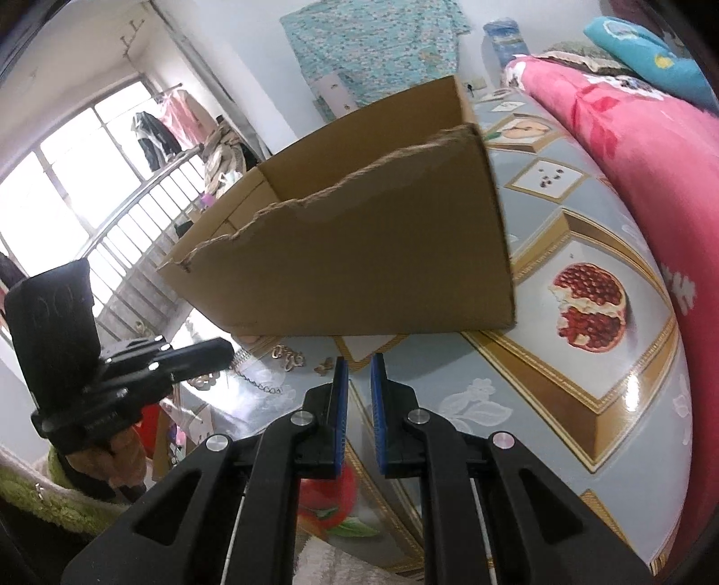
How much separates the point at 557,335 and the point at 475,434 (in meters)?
0.070

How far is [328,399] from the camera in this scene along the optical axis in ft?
0.296

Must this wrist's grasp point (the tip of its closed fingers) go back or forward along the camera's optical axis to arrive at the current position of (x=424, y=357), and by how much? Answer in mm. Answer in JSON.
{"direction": "forward", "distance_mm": 32}

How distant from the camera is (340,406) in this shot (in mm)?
87

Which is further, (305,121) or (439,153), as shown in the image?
(305,121)

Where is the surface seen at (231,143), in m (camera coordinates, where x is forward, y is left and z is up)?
(1.796, 1.006, 1.225)

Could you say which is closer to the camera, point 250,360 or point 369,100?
point 250,360

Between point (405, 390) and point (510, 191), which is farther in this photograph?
point (510, 191)

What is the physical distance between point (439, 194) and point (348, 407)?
13.2cm

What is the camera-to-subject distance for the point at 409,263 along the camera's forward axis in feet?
0.412

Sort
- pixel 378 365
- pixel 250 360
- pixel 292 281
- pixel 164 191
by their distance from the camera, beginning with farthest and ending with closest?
1. pixel 164 191
2. pixel 250 360
3. pixel 292 281
4. pixel 378 365

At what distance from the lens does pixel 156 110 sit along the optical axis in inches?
64.73

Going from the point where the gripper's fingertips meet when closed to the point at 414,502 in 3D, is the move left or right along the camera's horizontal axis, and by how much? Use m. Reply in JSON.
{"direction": "right", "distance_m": 0.027}

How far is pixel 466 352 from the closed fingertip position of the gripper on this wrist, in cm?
6.5

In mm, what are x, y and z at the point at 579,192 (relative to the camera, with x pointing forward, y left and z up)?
(165, -187, 88)

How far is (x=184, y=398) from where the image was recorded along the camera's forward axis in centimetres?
26.2

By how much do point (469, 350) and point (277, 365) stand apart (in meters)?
0.153

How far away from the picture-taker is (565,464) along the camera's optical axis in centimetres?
8.1

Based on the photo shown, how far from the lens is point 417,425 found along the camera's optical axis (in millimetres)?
75

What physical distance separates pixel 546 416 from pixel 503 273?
0.240 feet

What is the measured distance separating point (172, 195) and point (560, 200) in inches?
115.97

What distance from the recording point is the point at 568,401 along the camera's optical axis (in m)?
0.098

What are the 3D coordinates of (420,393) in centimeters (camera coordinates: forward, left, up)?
(14.7, -3.5, -5.4)

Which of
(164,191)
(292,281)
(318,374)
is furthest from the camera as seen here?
(164,191)

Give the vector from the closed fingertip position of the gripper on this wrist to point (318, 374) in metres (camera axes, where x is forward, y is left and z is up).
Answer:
(0.064, 0.029, -0.019)

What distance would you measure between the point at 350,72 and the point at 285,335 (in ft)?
7.420

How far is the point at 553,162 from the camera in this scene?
0.203m
